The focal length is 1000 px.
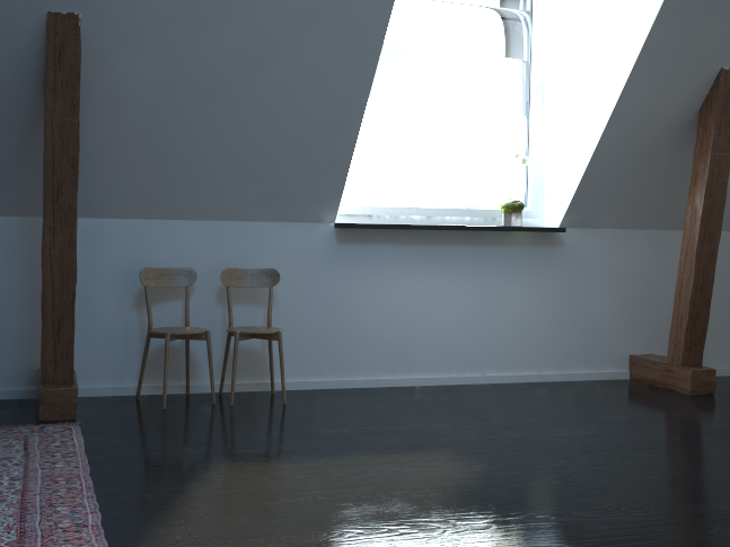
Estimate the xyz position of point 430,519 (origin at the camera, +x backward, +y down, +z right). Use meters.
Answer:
(-3.27, 0.80, 0.21)

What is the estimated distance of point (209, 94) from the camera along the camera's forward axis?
4.91 m

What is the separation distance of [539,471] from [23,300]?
2841 mm

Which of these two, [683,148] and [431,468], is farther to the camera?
[683,148]

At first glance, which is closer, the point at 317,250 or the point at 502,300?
the point at 317,250

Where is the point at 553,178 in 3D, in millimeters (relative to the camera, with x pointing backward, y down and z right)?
(-6230, -590, 1172)

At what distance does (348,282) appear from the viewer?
576 cm

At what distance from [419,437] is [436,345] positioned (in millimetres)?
1481

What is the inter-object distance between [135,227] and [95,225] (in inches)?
8.3

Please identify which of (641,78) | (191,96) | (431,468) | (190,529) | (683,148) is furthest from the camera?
(683,148)

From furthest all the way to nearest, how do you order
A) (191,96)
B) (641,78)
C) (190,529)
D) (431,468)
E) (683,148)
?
(683,148), (641,78), (191,96), (431,468), (190,529)

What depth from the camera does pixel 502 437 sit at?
15.0ft

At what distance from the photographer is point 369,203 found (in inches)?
236

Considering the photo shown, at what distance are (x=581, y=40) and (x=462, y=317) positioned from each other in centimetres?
179

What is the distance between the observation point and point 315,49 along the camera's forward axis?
16.0ft

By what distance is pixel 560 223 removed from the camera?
6150 millimetres

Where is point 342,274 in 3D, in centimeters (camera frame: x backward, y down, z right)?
(-574, 1, -13)

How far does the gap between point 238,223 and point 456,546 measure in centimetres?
292

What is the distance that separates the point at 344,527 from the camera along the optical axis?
125 inches

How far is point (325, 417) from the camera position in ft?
16.1

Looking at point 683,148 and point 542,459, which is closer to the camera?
point 542,459

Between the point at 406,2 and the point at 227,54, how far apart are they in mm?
7330

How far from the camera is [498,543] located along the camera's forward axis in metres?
3.05
